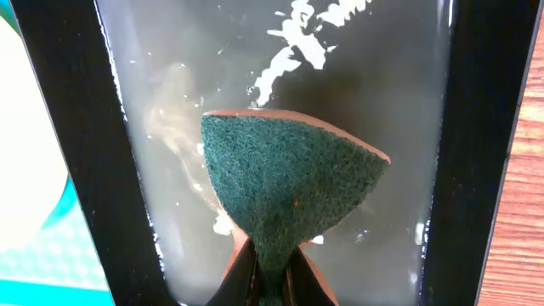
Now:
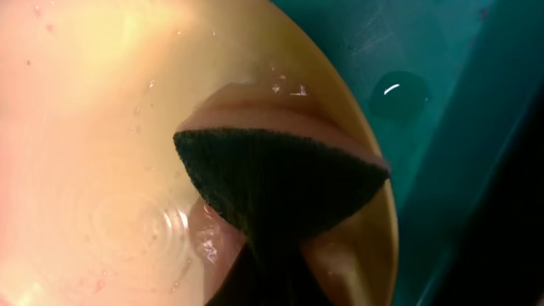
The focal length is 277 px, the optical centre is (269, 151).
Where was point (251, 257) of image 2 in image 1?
on the gripper
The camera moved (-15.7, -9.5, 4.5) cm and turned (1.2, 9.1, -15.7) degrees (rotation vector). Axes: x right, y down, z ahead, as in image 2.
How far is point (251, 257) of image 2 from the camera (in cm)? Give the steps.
Match in image 1: it moves with the camera, so can't triangulate
Estimated depth ≈ 7.6 cm
